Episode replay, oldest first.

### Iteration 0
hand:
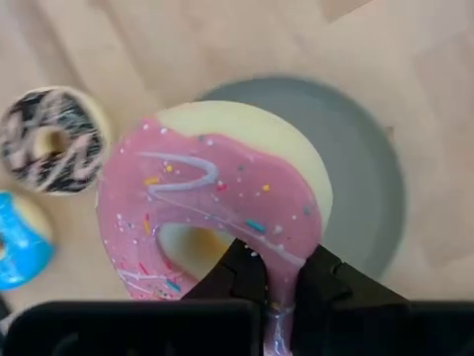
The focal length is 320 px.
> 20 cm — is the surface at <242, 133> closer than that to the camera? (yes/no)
yes
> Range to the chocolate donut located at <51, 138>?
23 cm

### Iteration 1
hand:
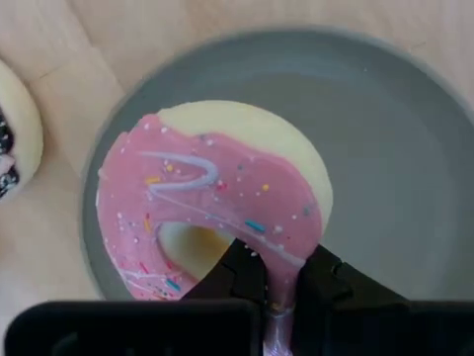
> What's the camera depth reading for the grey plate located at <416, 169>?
15 cm
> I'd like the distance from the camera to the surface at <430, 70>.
14 cm
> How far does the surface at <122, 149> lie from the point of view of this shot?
9 cm
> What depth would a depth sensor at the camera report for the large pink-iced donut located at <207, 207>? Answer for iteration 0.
9 cm

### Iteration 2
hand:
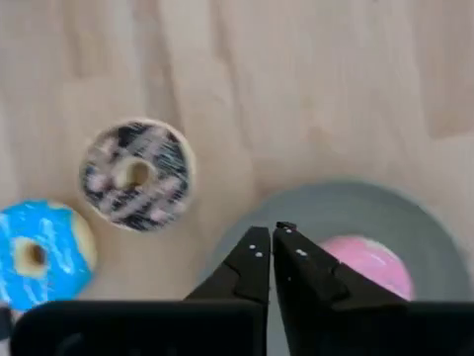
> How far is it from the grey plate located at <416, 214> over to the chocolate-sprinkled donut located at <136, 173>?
21 cm
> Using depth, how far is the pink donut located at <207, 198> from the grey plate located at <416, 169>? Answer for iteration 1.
11 cm

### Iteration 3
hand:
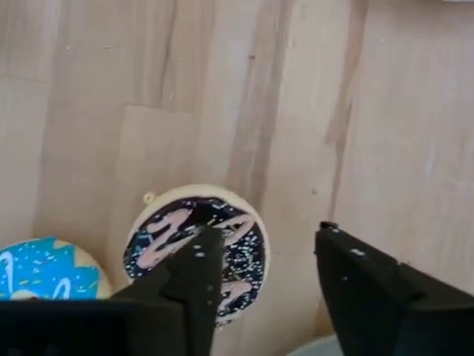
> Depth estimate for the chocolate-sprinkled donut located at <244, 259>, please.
18 cm
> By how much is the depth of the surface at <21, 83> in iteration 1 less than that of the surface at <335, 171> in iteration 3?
5 cm
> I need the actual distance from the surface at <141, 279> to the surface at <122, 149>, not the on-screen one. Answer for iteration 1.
4 cm

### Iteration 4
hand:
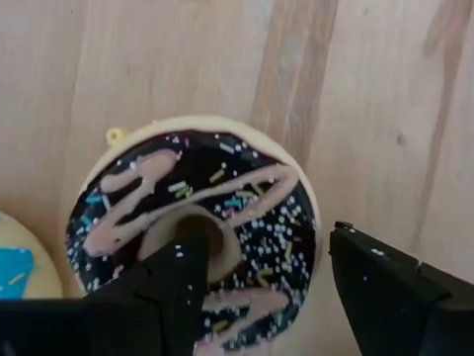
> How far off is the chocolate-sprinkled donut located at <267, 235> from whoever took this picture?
10 cm
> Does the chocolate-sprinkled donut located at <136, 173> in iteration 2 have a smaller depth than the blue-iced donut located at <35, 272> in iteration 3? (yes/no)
no
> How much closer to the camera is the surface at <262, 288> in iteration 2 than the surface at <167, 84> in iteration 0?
18 cm
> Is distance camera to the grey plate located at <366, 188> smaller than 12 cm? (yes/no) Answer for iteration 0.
no
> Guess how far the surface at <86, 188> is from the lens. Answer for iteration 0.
26 cm
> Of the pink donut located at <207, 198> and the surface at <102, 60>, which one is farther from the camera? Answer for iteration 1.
the surface at <102, 60>
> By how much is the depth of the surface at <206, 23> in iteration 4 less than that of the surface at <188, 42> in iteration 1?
3 cm
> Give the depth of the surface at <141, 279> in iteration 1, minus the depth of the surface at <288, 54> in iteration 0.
-13 cm
